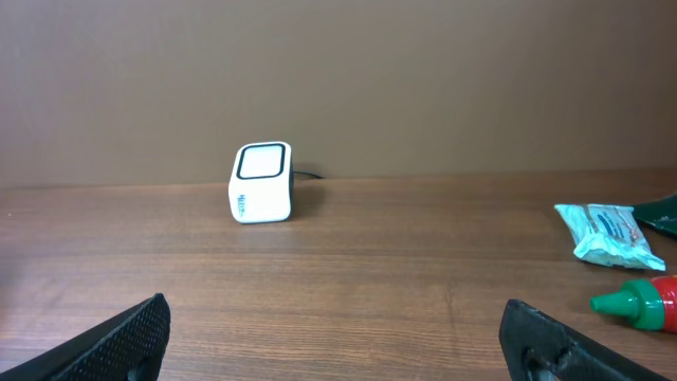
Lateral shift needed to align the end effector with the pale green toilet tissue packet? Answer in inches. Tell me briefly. About 11.4 inches to the right, I think.
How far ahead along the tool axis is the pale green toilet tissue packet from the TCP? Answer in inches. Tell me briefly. That'd be 9.3 inches.
